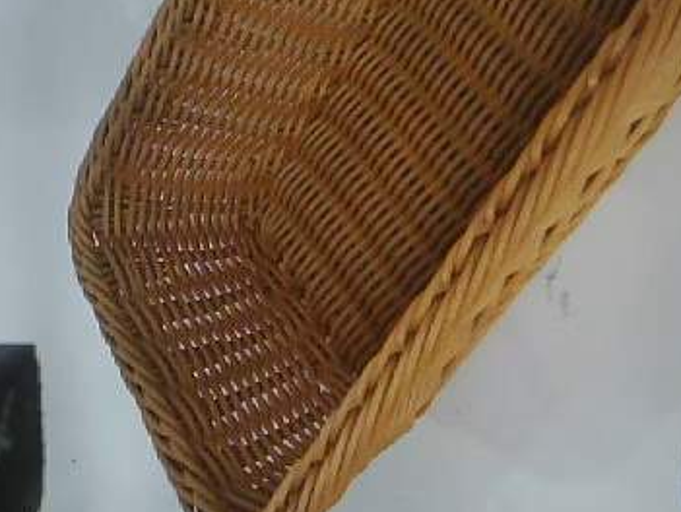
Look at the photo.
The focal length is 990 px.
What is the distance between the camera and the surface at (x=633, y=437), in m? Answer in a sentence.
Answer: The camera sees the surface at (x=633, y=437) at a depth of 0.320 m.
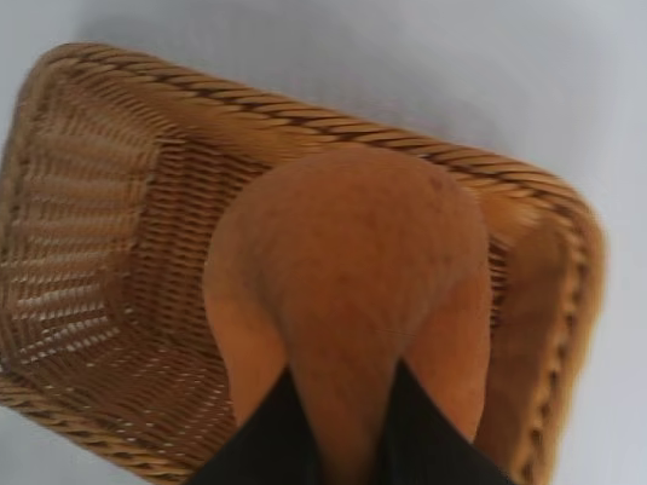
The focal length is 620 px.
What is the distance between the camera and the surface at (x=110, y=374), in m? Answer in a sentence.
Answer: The camera sees the surface at (x=110, y=374) at a depth of 0.343 m.
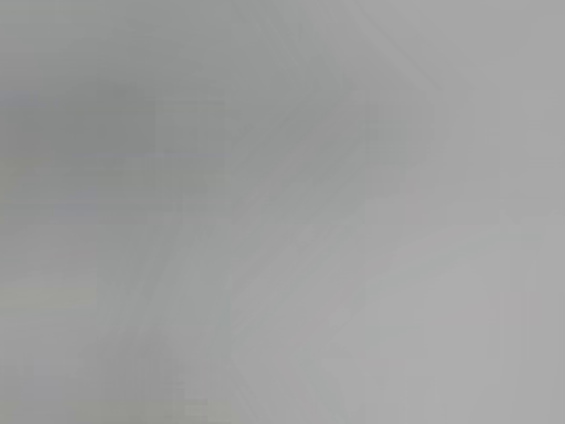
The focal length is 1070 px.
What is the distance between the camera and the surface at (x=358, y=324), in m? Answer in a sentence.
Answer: The camera sees the surface at (x=358, y=324) at a depth of 0.356 m.
